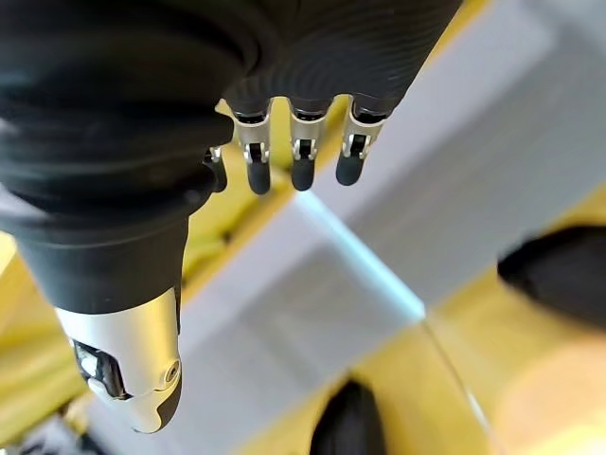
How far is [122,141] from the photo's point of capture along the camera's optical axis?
0.047 m

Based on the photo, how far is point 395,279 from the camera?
0.798 meters

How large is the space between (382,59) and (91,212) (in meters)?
0.074

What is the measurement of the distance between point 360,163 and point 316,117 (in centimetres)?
3.5

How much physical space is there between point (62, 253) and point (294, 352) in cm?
87.6

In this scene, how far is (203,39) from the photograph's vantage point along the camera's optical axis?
0.048m

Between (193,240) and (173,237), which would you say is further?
(193,240)

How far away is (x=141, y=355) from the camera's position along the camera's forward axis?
3.03 inches

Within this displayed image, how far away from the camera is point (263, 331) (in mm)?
890

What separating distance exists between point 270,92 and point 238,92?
1.1 centimetres

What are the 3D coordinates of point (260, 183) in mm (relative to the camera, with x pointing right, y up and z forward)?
(-17, 35, 177)

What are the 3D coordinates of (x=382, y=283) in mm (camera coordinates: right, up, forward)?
(251, -113, 805)

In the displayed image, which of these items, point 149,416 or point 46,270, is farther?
point 149,416

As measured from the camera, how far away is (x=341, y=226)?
0.818 m

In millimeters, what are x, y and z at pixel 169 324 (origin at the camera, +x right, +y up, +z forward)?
(-31, -22, 79)

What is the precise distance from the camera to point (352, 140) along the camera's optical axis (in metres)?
0.146

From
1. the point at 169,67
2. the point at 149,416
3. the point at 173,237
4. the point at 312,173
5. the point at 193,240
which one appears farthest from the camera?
the point at 193,240

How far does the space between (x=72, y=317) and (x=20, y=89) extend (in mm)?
48

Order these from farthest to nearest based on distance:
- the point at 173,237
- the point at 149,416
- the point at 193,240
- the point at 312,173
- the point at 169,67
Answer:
1. the point at 193,240
2. the point at 312,173
3. the point at 149,416
4. the point at 173,237
5. the point at 169,67

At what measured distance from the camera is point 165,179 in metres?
0.058

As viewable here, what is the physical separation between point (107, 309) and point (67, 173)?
0.107ft

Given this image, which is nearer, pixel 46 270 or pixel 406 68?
pixel 46 270

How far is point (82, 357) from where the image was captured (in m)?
0.075
